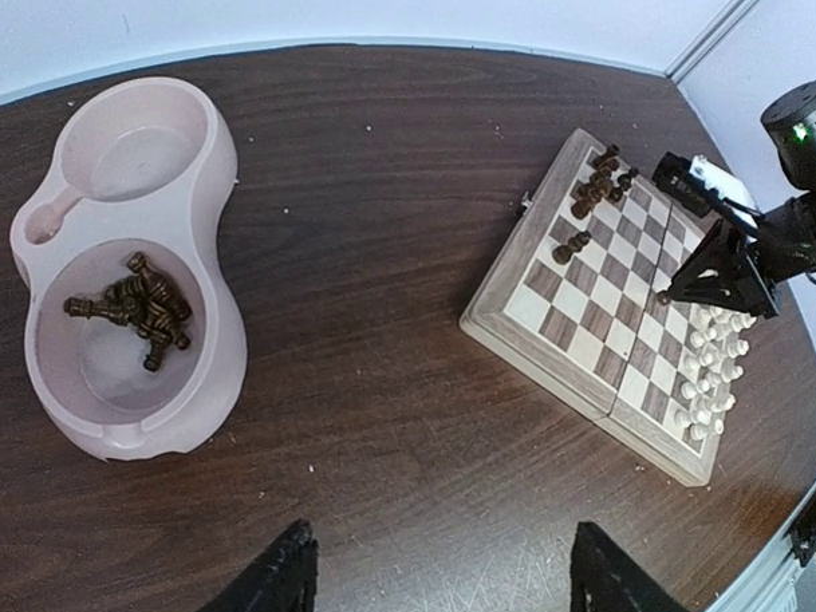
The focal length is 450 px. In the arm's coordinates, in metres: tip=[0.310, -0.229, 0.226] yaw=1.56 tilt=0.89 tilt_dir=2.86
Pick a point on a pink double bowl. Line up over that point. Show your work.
Pink double bowl: at (141, 173)
Where the gripper would land: (343, 513)
Gap right in the picture ≈ -0.199 m
Gap up in the picture ≈ 0.236 m
Picture right, in the arm's axes = (cos(yaw), sin(yaw)) = (cos(1.56), sin(1.56)) = (0.011, 1.000)
Picture up, in the arm's axes = (-sin(yaw), cos(yaw)) = (-1.000, 0.011)
Move = gap right × picture right + gap up × picture up = -0.199 × (0.011, 1.000) + 0.236 × (-1.000, 0.011) = (-0.238, -0.196) m
Goal = tip + move = (0.310, -0.229) + (-0.238, -0.196) = (0.072, -0.425) m
Length of the move = √((-0.238)² + (-0.196)²) = 0.308 m
Lined up already (within 0.02 m)? 0.308 ≥ 0.02, so no
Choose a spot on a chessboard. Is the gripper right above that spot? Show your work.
Chessboard: at (582, 323)
Where the gripper would land: (343, 513)
Gap right in the picture ≈ 0.184 m
Gap up in the picture ≈ 0.153 m
Picture right, in the arm's axes = (cos(yaw), sin(yaw)) = (cos(1.56), sin(1.56)) = (0.011, 1.000)
Picture up, in the arm's axes = (-sin(yaw), cos(yaw)) = (-1.000, 0.011)
Move = gap right × picture right + gap up × picture up = 0.184 × (0.011, 1.000) + 0.153 × (-1.000, 0.011) = (-0.151, 0.186) m
Goal = tip + move = (0.310, -0.229) + (-0.151, 0.186) = (0.159, -0.043) m
Length of the move = √((-0.151)² + 0.186²) = 0.240 m
Lined up (within 0.02 m)? 0.240 ≥ 0.02, so no
